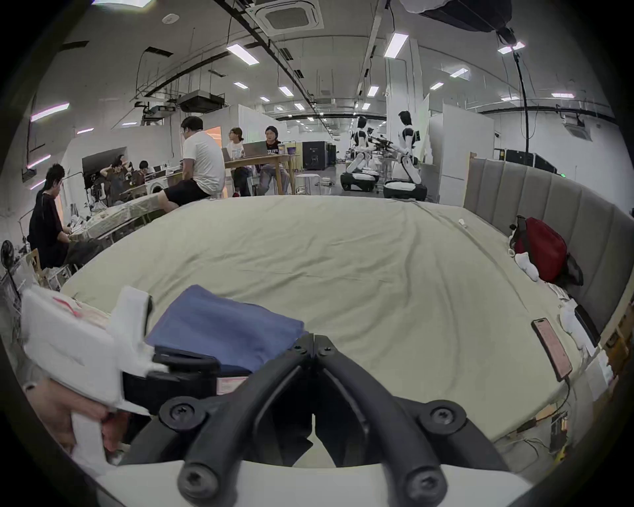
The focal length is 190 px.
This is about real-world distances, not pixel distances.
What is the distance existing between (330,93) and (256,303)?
8869 mm

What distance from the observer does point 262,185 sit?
8.467 ft

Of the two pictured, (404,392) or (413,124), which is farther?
(413,124)

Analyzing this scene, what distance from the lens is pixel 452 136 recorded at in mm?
2039

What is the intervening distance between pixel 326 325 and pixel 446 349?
19.9cm

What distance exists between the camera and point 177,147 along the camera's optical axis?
515.6 cm

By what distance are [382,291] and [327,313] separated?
0.400 ft

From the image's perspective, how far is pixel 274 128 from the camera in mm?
2296

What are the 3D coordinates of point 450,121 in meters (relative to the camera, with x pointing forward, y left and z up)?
(1.931, -2.067, 2.037)

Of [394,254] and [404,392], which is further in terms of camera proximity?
[394,254]

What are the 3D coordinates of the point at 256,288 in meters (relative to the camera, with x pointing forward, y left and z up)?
(0.363, 0.123, -0.070)

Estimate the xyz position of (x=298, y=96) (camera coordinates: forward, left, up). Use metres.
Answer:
(6.042, 0.770, 6.597)

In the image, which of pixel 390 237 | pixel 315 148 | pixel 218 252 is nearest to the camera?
pixel 218 252

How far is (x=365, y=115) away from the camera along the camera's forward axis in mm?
6322

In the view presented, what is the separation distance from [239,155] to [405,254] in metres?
2.627

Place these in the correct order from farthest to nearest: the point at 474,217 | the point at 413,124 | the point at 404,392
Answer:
the point at 413,124, the point at 474,217, the point at 404,392

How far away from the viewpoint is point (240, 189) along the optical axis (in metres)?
2.582

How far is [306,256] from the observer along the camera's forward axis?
0.472 meters

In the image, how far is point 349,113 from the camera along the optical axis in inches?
254.95

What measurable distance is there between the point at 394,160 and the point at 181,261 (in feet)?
12.075

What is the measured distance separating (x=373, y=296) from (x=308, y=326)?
13.8 centimetres

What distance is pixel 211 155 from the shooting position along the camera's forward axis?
55.15 inches

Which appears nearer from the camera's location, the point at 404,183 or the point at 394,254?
the point at 394,254
